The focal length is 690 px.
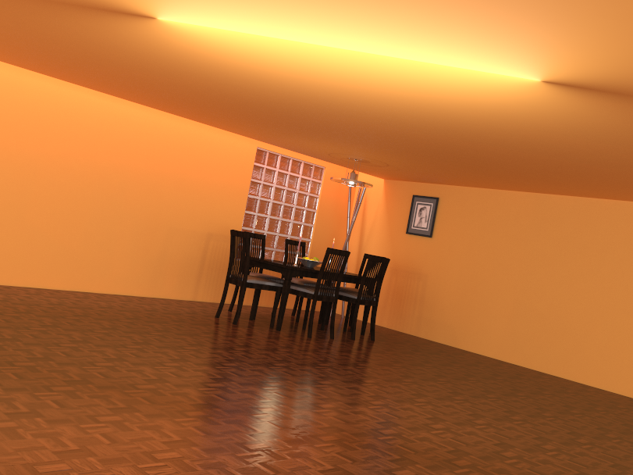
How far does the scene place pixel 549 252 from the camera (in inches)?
266

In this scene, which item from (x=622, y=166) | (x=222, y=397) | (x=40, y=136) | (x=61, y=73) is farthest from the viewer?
(x=40, y=136)

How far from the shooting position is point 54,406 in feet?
9.11

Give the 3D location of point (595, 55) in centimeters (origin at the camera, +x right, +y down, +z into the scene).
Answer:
(104, -68, 257)

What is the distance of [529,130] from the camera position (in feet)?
13.4

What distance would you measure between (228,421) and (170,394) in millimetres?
406

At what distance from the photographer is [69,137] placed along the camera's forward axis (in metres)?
5.98

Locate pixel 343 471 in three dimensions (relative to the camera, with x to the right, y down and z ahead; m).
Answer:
(0.10, 0.89, 2.65)

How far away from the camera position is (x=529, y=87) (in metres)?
3.16

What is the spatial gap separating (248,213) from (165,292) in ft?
4.17

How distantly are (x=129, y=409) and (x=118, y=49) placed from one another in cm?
212

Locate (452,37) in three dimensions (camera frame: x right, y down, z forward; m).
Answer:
(0.53, -0.78, 2.67)

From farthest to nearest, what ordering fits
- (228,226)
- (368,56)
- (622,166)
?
1. (228,226)
2. (622,166)
3. (368,56)

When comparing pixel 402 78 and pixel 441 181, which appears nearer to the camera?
pixel 402 78

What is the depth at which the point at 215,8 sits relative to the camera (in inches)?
113

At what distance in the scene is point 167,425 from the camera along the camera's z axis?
2810 millimetres

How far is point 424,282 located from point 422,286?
5cm

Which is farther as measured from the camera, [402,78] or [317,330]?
[317,330]

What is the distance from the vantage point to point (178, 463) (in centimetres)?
240

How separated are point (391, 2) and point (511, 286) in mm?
5043

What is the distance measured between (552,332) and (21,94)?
17.1 ft

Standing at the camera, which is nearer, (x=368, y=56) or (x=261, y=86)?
(x=368, y=56)

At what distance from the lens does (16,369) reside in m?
3.23
